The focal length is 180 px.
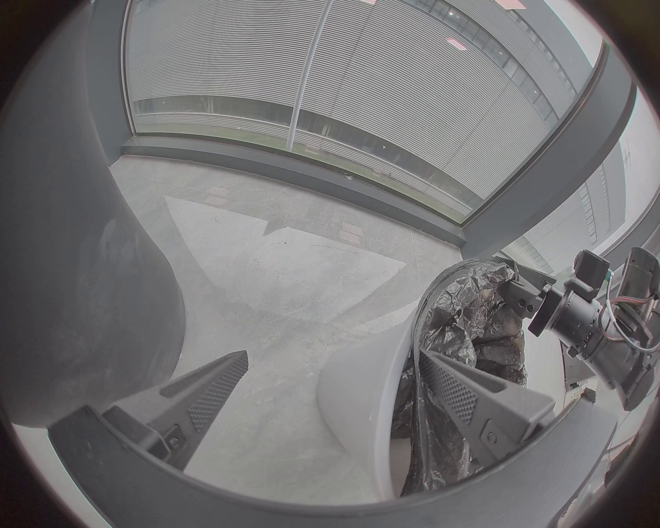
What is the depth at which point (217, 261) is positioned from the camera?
0.32 meters

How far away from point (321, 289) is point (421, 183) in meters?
0.48

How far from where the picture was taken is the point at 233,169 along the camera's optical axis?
17.86 inches

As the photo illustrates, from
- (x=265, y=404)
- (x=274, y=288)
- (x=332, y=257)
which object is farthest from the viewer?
(x=332, y=257)

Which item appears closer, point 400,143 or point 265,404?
point 265,404

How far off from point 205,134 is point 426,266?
2.718ft

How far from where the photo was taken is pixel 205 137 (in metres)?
0.42

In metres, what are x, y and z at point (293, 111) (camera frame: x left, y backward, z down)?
(0.101, -0.386, -0.419)

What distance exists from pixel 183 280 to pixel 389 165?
610mm

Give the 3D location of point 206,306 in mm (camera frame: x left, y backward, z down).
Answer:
(220, -275, 73)

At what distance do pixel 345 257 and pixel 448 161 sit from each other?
450 mm

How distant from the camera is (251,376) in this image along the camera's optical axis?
248 millimetres

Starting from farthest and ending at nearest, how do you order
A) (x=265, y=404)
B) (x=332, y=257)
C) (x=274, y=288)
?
(x=332, y=257) > (x=274, y=288) > (x=265, y=404)

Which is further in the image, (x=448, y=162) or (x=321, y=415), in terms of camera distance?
(x=448, y=162)

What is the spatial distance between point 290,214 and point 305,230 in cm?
6.1

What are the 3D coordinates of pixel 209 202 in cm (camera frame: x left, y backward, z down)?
(30.1, -37.7, -15.7)

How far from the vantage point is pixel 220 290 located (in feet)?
0.98

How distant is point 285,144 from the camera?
466 millimetres

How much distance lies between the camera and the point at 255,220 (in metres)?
0.40

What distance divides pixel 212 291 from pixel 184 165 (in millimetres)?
442

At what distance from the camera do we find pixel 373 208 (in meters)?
0.53

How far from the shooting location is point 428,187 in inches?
20.91

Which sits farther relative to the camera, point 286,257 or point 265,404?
point 286,257
